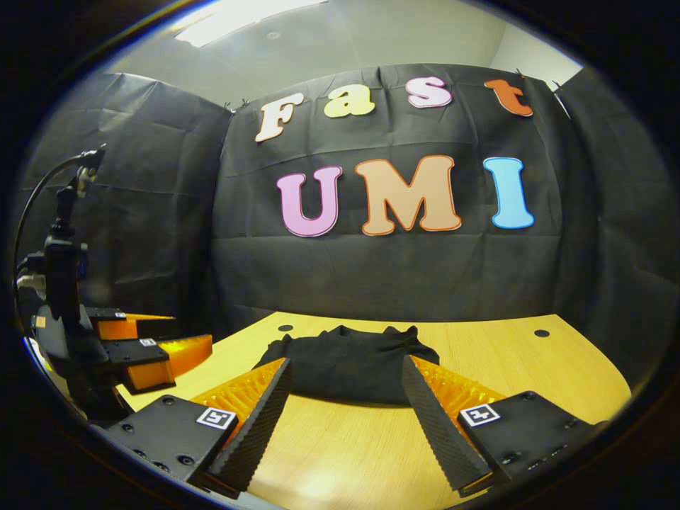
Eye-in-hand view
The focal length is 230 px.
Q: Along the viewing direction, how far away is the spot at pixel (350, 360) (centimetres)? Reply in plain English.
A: Measured from the camera, the spot at pixel (350, 360) is 44.8 cm away.
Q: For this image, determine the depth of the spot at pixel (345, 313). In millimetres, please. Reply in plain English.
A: From the lens, the spot at pixel (345, 313) is about 880 mm away.
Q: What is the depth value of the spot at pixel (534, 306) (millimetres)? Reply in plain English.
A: The camera sees the spot at pixel (534, 306) at a depth of 614 mm.
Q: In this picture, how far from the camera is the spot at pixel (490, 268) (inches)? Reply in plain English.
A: The spot at pixel (490, 268) is at a depth of 27.0 in.
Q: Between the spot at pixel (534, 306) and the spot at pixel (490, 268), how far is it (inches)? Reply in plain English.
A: The real-world distance between the spot at pixel (490, 268) and the spot at pixel (534, 306) is approximately 10.1 in.
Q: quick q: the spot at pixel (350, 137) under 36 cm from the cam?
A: Nope.
